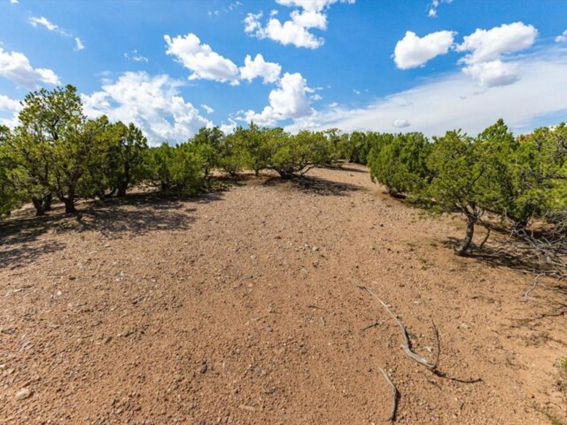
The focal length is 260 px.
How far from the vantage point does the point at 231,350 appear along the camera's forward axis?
4.73 m

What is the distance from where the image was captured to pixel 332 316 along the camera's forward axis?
18.8 feet

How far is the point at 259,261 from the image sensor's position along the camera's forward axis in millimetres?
7812

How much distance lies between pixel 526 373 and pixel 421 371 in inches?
69.1

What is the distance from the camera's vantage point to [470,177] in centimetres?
762

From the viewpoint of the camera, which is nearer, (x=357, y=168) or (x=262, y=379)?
(x=262, y=379)

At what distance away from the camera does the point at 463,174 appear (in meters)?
7.70

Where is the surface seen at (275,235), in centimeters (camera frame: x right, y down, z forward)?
(-30, 84, 972)

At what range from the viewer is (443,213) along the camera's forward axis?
1338 cm

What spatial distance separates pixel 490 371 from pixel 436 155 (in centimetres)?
649

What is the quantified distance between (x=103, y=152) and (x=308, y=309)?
11.6 m

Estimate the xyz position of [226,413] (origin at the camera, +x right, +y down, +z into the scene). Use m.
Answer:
(-0.81, 2.85, 3.74)

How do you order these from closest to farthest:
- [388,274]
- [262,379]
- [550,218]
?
[262,379]
[550,218]
[388,274]

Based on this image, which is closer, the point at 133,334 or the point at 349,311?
the point at 133,334

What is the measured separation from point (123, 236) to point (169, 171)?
6.23m

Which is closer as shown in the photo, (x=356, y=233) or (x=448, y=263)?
(x=448, y=263)

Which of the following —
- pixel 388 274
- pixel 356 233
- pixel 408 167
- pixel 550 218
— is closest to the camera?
pixel 550 218

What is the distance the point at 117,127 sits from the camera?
12797 millimetres

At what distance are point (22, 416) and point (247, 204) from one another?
10.6 metres

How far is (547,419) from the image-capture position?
3.76 m

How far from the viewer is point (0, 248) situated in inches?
320

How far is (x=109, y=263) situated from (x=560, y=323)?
1083cm

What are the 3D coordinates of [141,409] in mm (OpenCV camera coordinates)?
(-1982, 2754, 3688)
